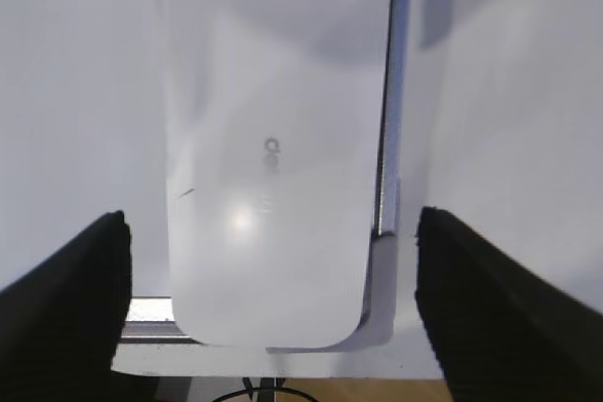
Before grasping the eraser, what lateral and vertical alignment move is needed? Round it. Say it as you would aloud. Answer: right zero centimetres, up two centimetres
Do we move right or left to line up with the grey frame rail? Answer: right
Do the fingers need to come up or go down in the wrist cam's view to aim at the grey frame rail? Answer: up
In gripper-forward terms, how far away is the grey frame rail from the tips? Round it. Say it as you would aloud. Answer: six centimetres
